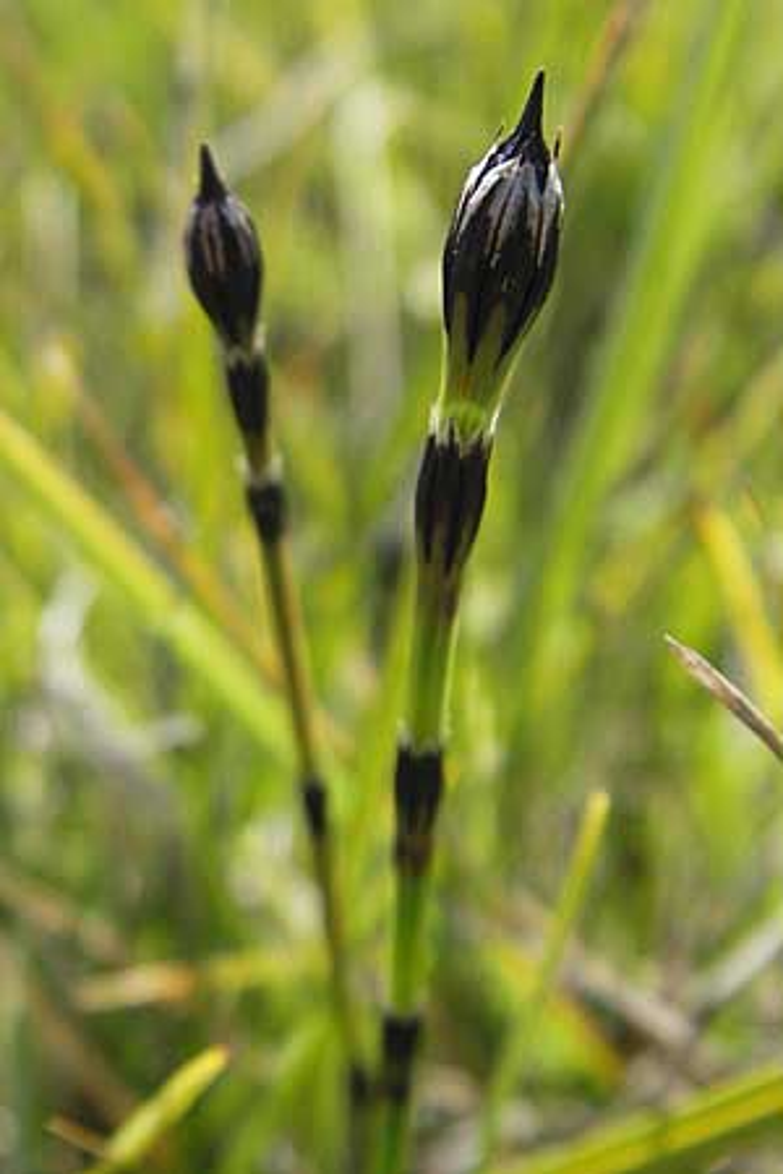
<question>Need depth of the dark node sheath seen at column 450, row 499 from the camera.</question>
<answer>4.6 inches</answer>
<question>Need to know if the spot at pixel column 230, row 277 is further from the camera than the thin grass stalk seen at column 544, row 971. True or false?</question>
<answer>False</answer>
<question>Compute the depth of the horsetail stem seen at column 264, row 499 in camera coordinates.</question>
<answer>5.7 inches</answer>
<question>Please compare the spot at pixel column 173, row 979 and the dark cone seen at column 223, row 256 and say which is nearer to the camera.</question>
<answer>The dark cone seen at column 223, row 256</answer>
